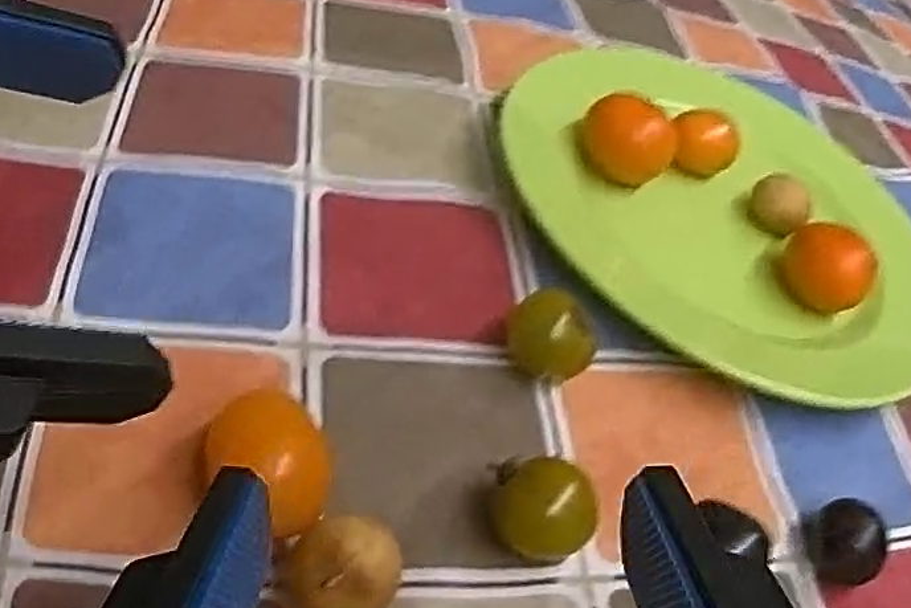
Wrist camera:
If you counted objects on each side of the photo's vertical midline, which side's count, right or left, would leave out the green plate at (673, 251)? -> left
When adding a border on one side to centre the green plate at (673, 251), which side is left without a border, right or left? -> left
